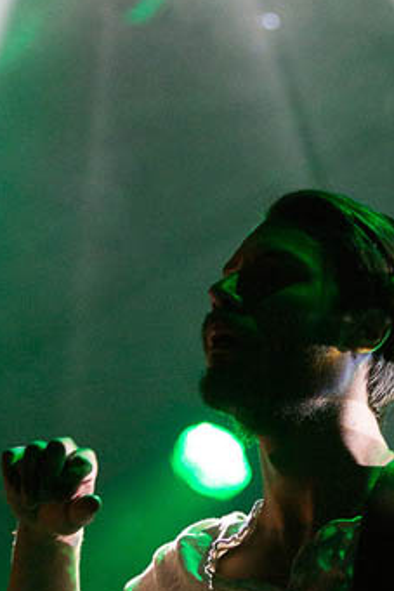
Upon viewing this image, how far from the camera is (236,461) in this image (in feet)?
12.8

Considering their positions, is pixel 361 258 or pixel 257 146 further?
pixel 257 146

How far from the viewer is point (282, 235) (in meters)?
2.14

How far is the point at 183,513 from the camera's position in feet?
14.4

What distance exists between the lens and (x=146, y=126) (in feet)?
14.2

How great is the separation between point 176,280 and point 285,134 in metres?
0.78

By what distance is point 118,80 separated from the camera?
4297 millimetres

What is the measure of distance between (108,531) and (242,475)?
2.60 feet

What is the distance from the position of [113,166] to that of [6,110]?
513 mm

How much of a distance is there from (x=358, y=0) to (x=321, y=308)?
2.31 m

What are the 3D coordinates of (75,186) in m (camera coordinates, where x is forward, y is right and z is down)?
(4.47, -0.52, -0.47)

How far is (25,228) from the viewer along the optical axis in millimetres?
4526

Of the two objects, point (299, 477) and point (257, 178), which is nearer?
point (299, 477)

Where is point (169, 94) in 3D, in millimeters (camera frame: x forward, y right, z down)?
(4276, -114, -828)

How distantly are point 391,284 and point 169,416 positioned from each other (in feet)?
8.84

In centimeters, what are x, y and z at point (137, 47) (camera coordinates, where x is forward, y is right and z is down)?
(425, -24, -102)

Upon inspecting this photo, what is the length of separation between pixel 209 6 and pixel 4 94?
95cm

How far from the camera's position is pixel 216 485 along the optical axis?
4.00 meters

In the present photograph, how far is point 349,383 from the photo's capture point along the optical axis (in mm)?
2094

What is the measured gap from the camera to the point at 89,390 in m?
4.56

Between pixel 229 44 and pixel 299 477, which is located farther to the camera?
pixel 229 44
